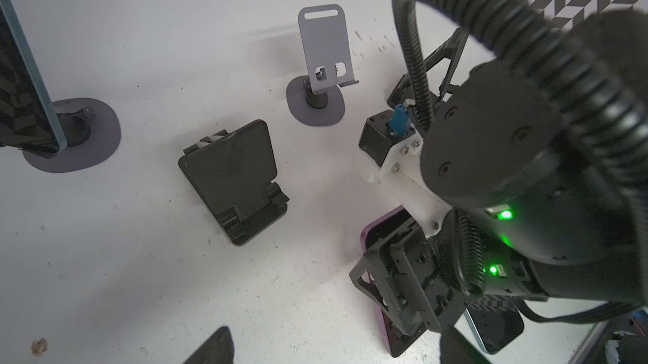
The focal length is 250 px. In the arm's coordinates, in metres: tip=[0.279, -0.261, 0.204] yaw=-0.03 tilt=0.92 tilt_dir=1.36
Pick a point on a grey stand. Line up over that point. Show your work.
Grey stand: at (93, 143)
Going straight down, the gripper lands at: (287, 328)
Gap right in the image ≈ -0.217 m
Gap up in the image ≈ 0.168 m
Image right, in the arm's axes = (cos(yaw), sin(yaw)) = (cos(-0.03), sin(-0.03)) = (1.000, -0.030)
Image up, in the arm's axes = (-sin(yaw), cos(yaw)) = (0.030, 1.000)
Move = gap right * image right + gap up * image up = -0.217 * (1.000, -0.030) + 0.168 * (0.030, 1.000) = (-0.212, 0.175) m
New position = tip + move = (0.279, -0.261) + (-0.212, 0.175) = (0.067, -0.086) m
Length of the move = sqrt((-0.212)^2 + 0.175^2) = 0.275 m
Already lined up (within 0.02 m)? 0.275 >= 0.02, so no
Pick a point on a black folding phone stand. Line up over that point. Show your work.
Black folding phone stand: at (228, 166)
Going straight down, the gripper lands at: (287, 328)
Gap right in the image ≈ -0.063 m
Gap up in the image ≈ 0.115 m
Image right, in the arm's axes = (cos(yaw), sin(yaw)) = (cos(-0.03), sin(-0.03)) = (1.000, -0.030)
Image up, in the arm's axes = (-sin(yaw), cos(yaw)) = (0.030, 1.000)
Move = gap right * image right + gap up * image up = -0.063 * (1.000, -0.030) + 0.115 * (0.030, 1.000) = (-0.060, 0.117) m
New position = tip + move = (0.279, -0.261) + (-0.060, 0.117) = (0.219, -0.144) m
Length of the move = sqrt((-0.060)^2 + 0.117^2) = 0.131 m
Already lined up (within 0.02 m)? 0.131 >= 0.02, so no
